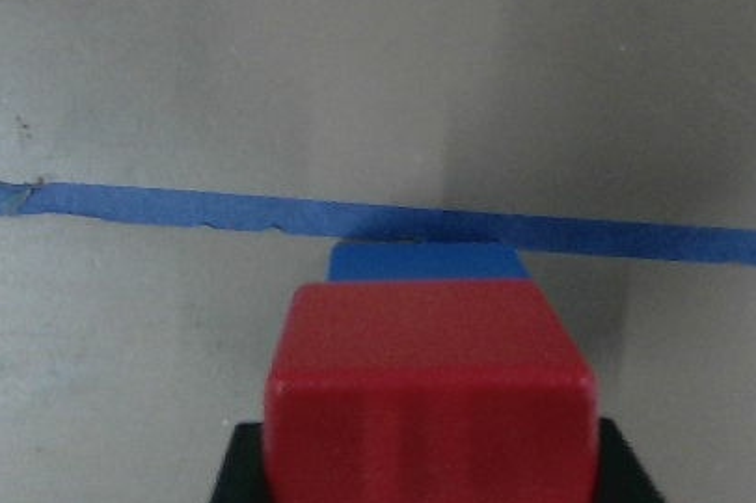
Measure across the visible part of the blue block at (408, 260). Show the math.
Actual size ≈ 4.8 cm
Edge pixels: (328, 262), (520, 259)
Apparent size = √((520 - 328)² + (262 - 259)²) = 192 px
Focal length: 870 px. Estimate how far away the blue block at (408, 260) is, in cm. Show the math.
Distance from the camera = focal length · actual size / apparent size = 870 · 4.8 / 192 = 21.8 cm
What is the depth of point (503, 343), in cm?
14.4
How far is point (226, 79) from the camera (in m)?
0.22
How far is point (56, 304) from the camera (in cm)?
23.4
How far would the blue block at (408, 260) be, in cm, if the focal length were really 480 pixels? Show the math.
Distance from the camera = focal length · actual size / apparent size = 480 · 4.8 / 192 = 12.0 cm
